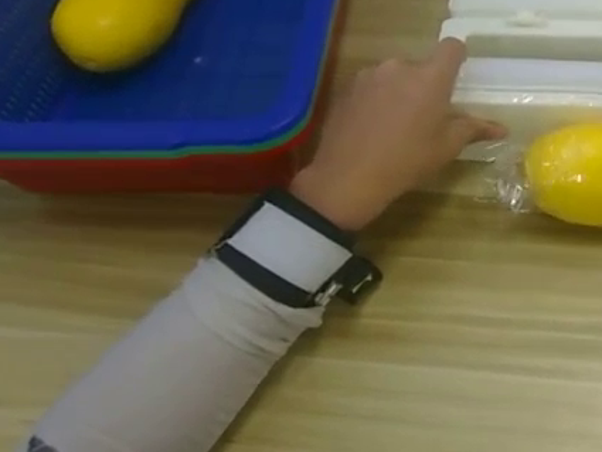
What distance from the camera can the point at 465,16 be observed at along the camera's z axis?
19.33 inches

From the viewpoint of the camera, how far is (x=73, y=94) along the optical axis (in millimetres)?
596

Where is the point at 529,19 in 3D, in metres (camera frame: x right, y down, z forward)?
(0.157, -0.159, 0.475)

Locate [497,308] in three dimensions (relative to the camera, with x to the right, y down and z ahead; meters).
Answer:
(0.120, 0.057, 0.436)

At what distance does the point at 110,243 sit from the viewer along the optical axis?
0.555 m

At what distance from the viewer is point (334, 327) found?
0.465 m

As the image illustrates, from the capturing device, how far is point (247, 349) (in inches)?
15.65

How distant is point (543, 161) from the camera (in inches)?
16.31

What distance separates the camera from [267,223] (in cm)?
39.2

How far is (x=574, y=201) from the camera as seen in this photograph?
0.422 m

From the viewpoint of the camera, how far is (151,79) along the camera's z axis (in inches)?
23.53
